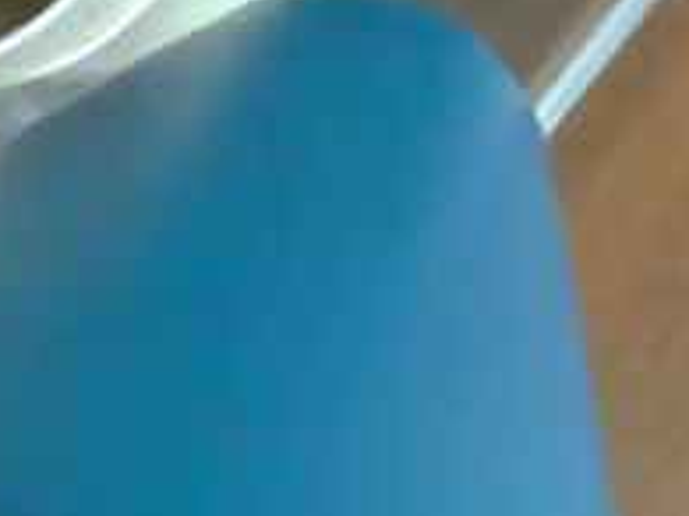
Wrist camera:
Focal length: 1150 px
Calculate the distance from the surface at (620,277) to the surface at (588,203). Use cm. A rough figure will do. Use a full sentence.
From the surface at (620,277) to the surface at (588,203) it is 3 cm.

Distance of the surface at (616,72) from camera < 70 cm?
Yes.

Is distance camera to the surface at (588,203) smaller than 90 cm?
Yes.

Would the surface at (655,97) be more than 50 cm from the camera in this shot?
No.

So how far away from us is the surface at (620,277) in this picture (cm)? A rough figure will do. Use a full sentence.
The camera sees the surface at (620,277) at a depth of 39 cm.

